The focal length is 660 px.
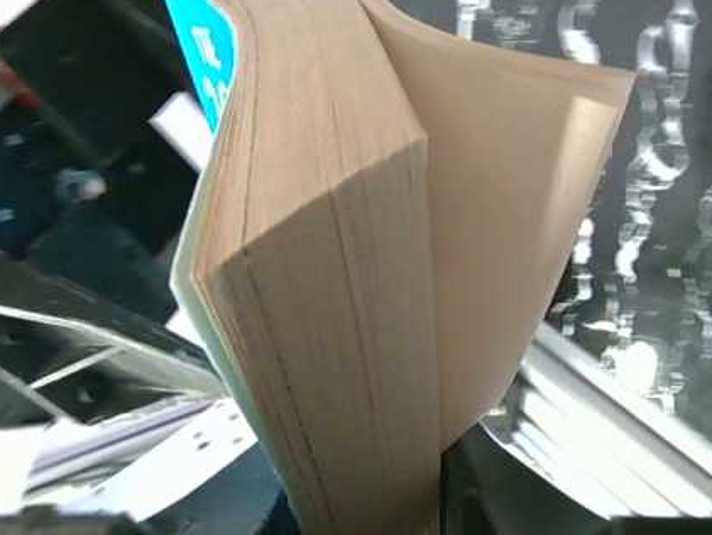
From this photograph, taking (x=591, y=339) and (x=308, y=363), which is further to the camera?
(x=591, y=339)

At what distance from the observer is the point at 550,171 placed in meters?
0.103

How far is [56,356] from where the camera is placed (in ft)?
0.622

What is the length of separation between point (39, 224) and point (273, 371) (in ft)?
0.519

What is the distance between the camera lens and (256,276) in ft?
0.254

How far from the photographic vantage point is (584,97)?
0.102m

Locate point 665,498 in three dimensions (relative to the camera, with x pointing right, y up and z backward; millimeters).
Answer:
(185, -138, -378)

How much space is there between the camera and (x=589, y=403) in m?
0.420

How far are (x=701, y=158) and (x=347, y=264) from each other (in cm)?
28.1

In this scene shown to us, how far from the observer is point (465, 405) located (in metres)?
0.114

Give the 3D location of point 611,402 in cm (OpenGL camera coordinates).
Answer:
(16.0, -8.4, -40.1)

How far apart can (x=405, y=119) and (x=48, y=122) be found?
6.60 inches

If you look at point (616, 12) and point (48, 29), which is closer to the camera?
point (48, 29)

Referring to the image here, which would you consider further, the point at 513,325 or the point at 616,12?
the point at 616,12

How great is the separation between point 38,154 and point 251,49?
5.58 inches

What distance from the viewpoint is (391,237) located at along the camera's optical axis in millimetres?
87

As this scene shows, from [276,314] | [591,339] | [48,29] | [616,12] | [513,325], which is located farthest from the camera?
[591,339]

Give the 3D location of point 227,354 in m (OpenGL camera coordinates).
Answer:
(-0.015, -0.010, -0.079)

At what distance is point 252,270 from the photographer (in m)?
0.077

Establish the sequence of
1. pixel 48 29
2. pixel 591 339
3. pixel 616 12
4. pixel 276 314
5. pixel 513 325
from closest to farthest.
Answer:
pixel 276 314
pixel 513 325
pixel 48 29
pixel 616 12
pixel 591 339

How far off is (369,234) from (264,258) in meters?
0.015

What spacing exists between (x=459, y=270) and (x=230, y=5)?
0.057 metres

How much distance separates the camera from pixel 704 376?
13.12 inches
